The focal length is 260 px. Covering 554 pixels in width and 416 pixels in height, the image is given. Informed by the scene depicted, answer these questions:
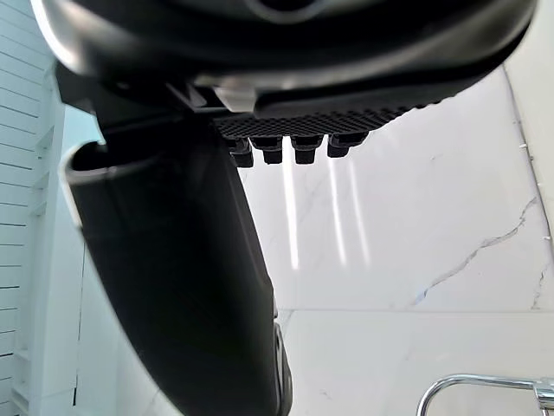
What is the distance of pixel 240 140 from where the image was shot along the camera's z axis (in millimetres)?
104

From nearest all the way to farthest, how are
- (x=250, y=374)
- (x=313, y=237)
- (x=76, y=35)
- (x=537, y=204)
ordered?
1. (x=76, y=35)
2. (x=250, y=374)
3. (x=537, y=204)
4. (x=313, y=237)

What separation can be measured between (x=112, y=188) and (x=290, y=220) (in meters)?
0.910

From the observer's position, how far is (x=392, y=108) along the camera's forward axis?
62 millimetres

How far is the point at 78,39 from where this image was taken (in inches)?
1.65

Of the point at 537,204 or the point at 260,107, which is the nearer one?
the point at 260,107

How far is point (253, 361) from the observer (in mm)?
61

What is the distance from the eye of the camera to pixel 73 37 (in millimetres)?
42

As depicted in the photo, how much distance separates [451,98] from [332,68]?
846mm

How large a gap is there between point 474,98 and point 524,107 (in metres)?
0.114

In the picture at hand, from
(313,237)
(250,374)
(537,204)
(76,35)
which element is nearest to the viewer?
(76,35)

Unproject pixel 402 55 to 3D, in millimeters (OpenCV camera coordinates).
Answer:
(21, -28, 47)

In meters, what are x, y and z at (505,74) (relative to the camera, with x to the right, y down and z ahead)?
(0.559, -0.343, 0.651)

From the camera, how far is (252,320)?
60 mm

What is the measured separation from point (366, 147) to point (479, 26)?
82.6cm

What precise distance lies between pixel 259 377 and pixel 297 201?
2.906ft

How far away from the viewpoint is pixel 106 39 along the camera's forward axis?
4.2 cm

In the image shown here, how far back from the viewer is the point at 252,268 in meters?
0.061

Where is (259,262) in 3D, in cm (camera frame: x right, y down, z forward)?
(-0.6, 1.3, 6.6)

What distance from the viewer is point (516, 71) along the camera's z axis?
1.972 ft

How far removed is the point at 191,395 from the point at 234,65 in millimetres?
70

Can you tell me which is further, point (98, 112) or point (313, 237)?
point (313, 237)
